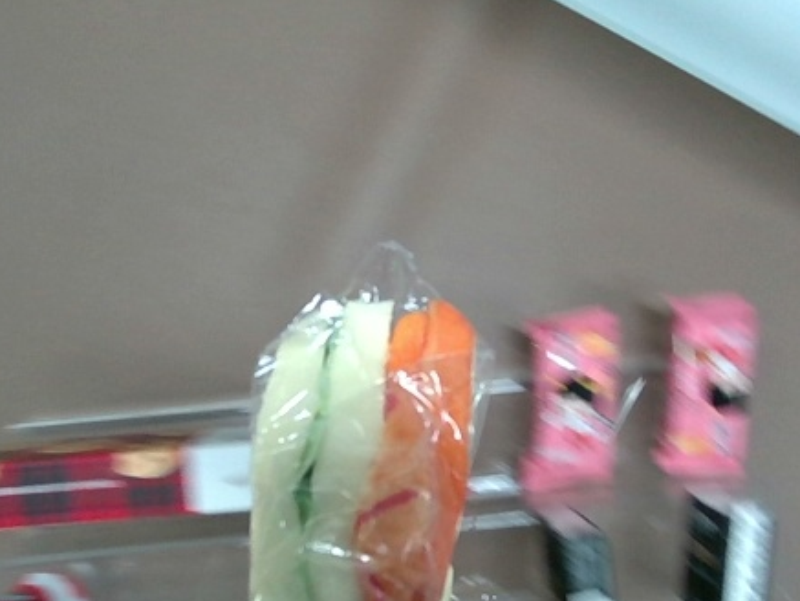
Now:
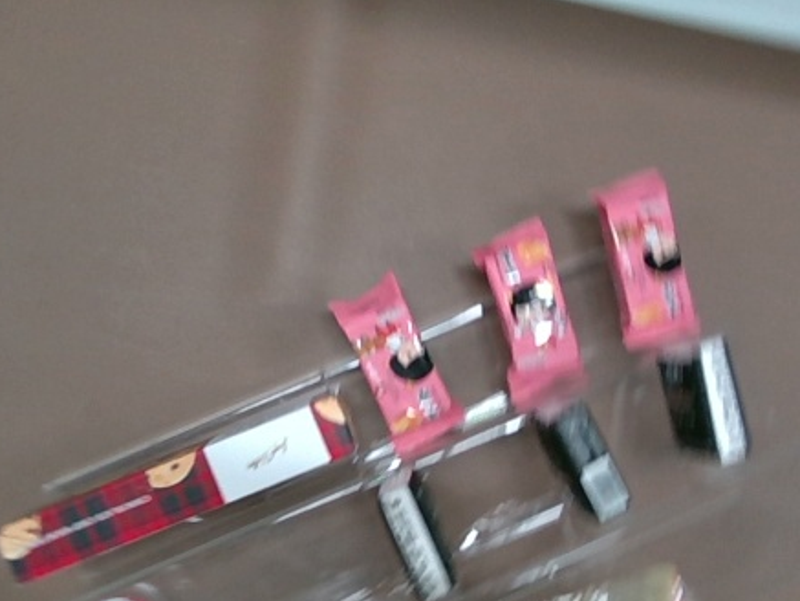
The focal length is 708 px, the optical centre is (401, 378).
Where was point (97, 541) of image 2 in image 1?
[50, 511]
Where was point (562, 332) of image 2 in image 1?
[599, 435]
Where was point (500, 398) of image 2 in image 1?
[511, 479]
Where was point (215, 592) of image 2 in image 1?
[155, 586]
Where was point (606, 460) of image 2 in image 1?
[609, 600]
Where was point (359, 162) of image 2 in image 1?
[443, 189]
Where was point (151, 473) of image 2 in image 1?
[128, 458]
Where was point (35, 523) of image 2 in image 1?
out of view
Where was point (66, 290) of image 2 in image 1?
[100, 227]
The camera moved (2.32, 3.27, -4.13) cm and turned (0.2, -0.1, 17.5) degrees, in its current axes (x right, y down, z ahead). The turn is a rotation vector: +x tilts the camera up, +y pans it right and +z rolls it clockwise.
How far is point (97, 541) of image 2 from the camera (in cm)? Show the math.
Match in image 1: (50, 511)
Lens distortion: small
With the camera's turn undone = (50, 511) rotated by (-0.2, 0.1, -17.5) degrees = (108, 613)
Shift in y = 613 - 541 = 72 px
Pixels from centre = 613 - 378 = 235 px
Depth = (focal length × move down - pixels from centre × move ahead) / shift = (708 × 3.27 - 235 × (-4.13)) / 72 = (2315.16 - (-970.55)) / 72 = 3285.71 / 72 = 45.6 cm
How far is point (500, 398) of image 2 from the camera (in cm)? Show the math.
Match in image 1: (511, 479)
Lens distortion: small
With the camera's turn undone = (511, 479) rotated by (-0.2, 0.1, -17.5) degrees = (538, 444)
Shift in y = 444 - 398 = 46 px
Pixels from centre = 444 - 378 = 66 px
Depth = (focal length × move down - pixels from centre × move ahead) / shift = (708 × 3.27 - 66 × (-4.13)) / 46 = (2315.16 - (-272.58)) / 46 = 2587.74 / 46 = 56.3 cm
